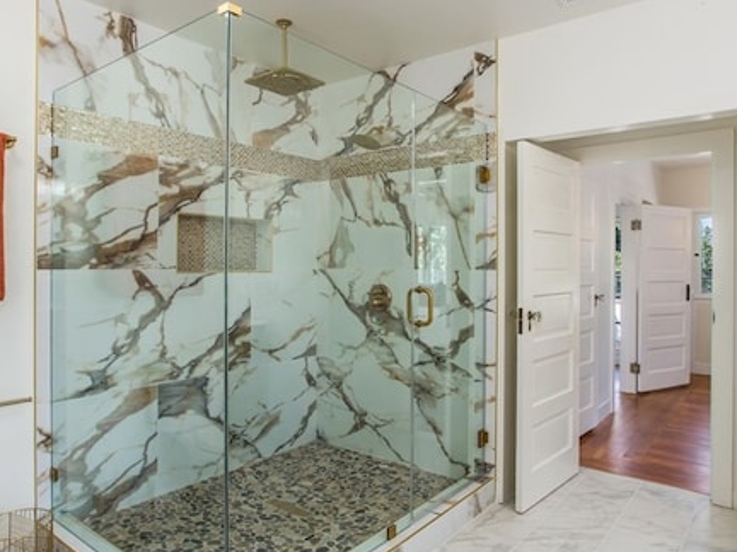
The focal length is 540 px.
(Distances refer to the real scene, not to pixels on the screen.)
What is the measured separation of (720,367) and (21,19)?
3.68m

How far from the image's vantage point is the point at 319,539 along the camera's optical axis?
2.27 metres

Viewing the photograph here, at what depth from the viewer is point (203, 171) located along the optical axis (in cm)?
215

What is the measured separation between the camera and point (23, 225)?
227 cm

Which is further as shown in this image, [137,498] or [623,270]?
[623,270]

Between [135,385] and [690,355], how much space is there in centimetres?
563

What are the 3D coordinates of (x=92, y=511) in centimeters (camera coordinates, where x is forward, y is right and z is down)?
(234, -120, 103)

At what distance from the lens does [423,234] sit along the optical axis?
2.82 m

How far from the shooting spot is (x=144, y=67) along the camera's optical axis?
2.30 metres

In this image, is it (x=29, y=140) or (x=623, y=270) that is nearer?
(x=29, y=140)

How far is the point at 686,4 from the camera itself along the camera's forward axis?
233cm

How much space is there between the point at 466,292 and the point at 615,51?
135 centimetres

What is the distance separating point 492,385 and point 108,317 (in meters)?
1.94

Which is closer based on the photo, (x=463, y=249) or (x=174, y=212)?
(x=174, y=212)

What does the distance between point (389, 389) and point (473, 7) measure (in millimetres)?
1920

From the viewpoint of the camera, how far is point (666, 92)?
7.82ft

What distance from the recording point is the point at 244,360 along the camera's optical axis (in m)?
2.38

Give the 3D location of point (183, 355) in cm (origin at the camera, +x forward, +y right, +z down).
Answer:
(232, -80, 34)

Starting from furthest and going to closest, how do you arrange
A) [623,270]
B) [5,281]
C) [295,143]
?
[623,270]
[295,143]
[5,281]

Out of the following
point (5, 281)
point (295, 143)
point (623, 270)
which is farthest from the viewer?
point (623, 270)

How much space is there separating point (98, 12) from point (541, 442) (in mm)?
3029

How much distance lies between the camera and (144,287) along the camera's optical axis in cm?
238

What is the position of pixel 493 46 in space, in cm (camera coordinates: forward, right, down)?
(289, 66, -122)
